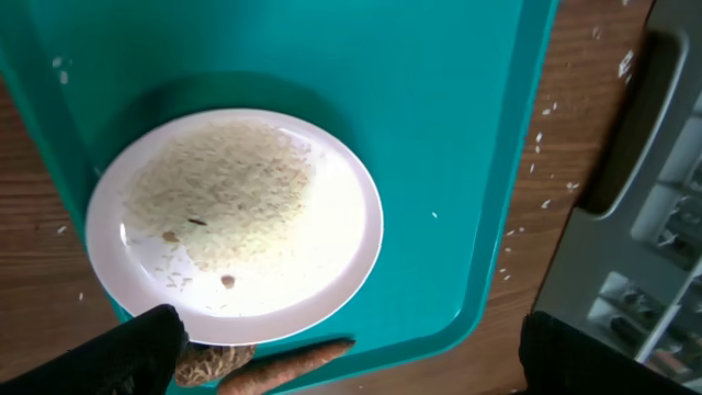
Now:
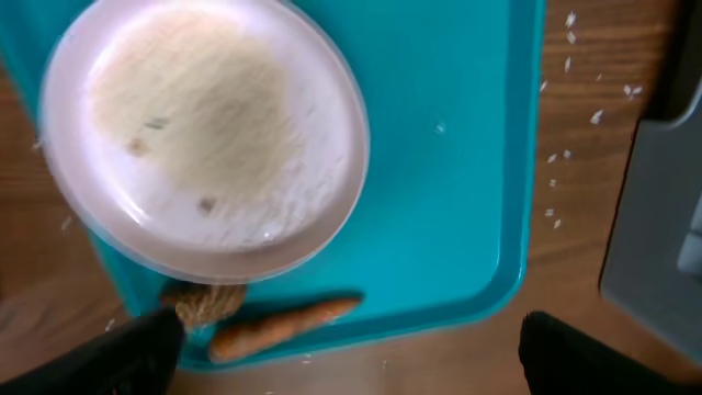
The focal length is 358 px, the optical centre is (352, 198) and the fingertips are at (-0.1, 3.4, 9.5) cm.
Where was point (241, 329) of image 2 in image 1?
[250, 376]
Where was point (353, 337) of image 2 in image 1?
[341, 376]
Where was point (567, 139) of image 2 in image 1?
[523, 219]
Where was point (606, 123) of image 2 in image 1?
[551, 208]
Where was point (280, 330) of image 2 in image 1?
[283, 374]
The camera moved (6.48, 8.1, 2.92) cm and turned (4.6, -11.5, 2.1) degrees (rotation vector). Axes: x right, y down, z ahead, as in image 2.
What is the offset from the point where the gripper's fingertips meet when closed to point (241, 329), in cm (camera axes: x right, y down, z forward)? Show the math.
Match in image 1: (250, 376)
Lens distortion: small
Corrected for the turn = (250, 376) rotated by (-4.6, 11.5, -2.1) degrees = (329, 409)
Disparity in x = 329 - 241 = 88 px
Pixels from centre = 329 - 352 = -23 px
Depth = (focal length × move right - pixels from centre × move ahead) / disparity = (358 × 6.48 - (-23) × 2.92) / 88 = (2319.84 - (-67.16)) / 88 = 2387 / 88 = 27.1 cm
Right of the camera = (x - centre x) × depth / focal length = (241 - 352) × 27.1 / 358 = -8.4 cm
Down from the camera = (y - centre y) × depth / focal length = (329 - 198) × 27.1 / 358 = 9.9 cm
Offset = (right, down, depth) - fingertips = (-8.4, 9.9, 27.1) - (-0.1, 3.4, 9.5) = (-8.3, 6.5, 17.6) cm
Between the fingers? no
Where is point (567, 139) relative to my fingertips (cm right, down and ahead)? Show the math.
Match in image 1: (523, 219)
Lens distortion: small
Corrected for the turn = (523, 219) rotated by (-4.6, 11.5, -2.1) degrees = (625, 244)
Disparity in y = 244 - 139 = 105 px
Pixels from centre = 244 - 198 = 46 px
Depth = (focal length × move down - pixels from centre × move ahead) / disparity = (358 × 8.1 - 46 × 2.92) / 105 = (2899.8 - 134.32) / 105 = 2765.48 / 105 = 26.3 cm
Right of the camera ≈ 16.0 cm
Down from the camera ≈ -4.4 cm
Offset = (right, down, depth) - fingertips = (16.0, -4.4, 26.3) - (-0.1, 3.4, 9.5) = (16.1, -7.8, 16.8) cm
Between the fingers? no
